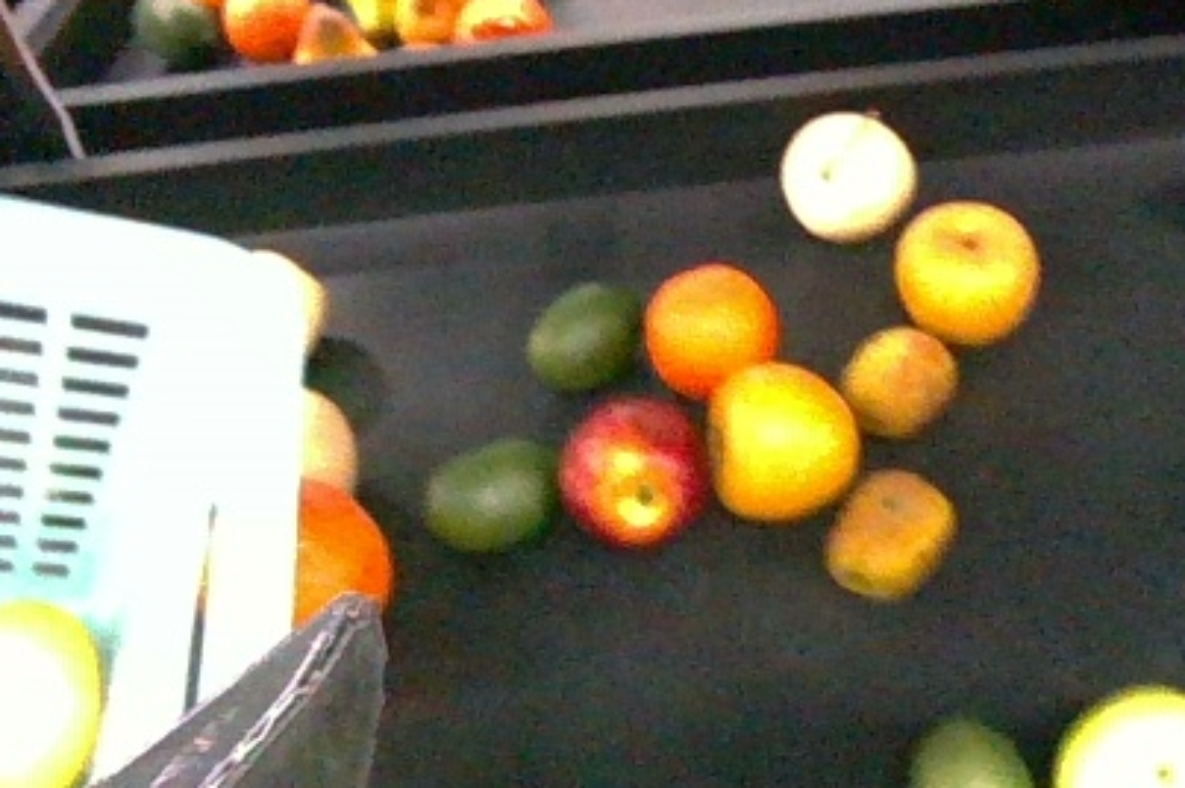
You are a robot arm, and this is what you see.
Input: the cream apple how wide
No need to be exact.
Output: 0.09 meters.
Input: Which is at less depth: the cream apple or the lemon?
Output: The lemon.
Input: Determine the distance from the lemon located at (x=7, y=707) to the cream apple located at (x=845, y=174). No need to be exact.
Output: 0.55 meters.
